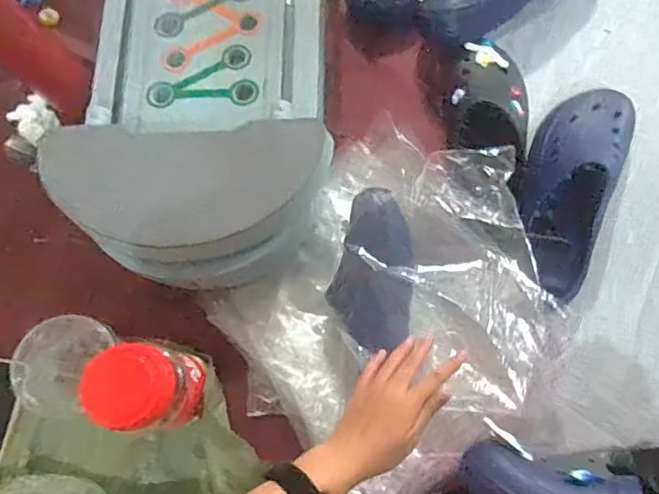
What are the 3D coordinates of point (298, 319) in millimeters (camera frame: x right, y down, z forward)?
(-34, 92, 660)

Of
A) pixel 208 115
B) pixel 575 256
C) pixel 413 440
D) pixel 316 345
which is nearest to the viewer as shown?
pixel 413 440

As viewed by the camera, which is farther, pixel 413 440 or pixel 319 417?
pixel 319 417

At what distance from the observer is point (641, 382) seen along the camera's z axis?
571mm

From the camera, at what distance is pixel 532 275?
568 millimetres

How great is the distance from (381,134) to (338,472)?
0.435m

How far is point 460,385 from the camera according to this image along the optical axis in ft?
1.973

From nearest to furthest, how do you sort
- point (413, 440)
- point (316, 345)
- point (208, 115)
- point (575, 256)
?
point (413, 440)
point (575, 256)
point (316, 345)
point (208, 115)

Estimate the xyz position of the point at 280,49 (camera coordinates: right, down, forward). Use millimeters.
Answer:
(-55, -257, 748)

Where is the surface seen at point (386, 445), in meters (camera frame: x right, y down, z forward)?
(0.053, 0.179, 0.457)

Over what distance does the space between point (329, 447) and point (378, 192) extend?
291 millimetres

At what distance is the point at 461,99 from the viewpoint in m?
0.663

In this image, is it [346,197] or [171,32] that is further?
[171,32]

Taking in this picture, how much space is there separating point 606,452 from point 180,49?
73.9 centimetres

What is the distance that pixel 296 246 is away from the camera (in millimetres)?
681

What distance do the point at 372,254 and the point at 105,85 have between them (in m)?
0.428

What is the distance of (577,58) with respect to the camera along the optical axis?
0.714 metres

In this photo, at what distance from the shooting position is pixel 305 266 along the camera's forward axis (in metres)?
0.695

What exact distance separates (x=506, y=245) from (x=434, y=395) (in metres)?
0.204

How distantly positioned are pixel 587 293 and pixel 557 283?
0.048 metres

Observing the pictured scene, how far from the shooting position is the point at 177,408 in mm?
588

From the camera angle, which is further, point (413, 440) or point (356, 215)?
point (356, 215)

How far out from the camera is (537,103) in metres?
0.699
